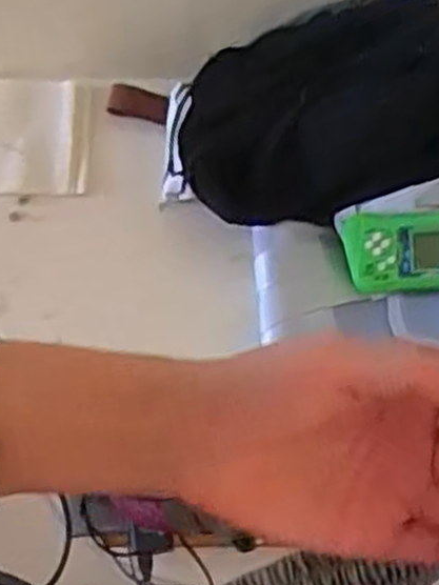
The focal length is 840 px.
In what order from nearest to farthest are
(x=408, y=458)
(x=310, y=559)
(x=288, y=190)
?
(x=408, y=458), (x=310, y=559), (x=288, y=190)

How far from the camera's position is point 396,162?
77.2cm

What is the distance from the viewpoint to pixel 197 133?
2.608 ft

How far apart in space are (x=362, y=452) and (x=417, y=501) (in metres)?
0.029

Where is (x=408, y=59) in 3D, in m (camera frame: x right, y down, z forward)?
(0.165, -0.199, 0.799)

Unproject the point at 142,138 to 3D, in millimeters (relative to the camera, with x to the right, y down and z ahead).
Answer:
(-79, -151, 887)

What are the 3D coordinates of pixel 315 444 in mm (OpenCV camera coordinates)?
(36, 57, 314)

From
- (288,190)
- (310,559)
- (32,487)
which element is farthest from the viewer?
(288,190)

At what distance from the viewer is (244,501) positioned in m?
0.319

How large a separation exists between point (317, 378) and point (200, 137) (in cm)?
52.7

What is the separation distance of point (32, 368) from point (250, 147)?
47.6 centimetres

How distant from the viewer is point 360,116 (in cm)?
78.7

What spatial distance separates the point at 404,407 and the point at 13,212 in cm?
59.2

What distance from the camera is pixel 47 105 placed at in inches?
34.44

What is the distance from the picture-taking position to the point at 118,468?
0.332m

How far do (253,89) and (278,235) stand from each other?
130 millimetres

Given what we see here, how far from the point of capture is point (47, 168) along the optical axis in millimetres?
865

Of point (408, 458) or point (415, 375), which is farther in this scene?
point (408, 458)

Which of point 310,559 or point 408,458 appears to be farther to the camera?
point 310,559

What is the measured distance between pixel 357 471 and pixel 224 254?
1.613 feet

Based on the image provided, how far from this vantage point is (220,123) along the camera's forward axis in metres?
0.794

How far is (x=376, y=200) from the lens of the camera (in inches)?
30.33

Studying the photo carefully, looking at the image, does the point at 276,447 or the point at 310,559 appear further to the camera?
the point at 310,559
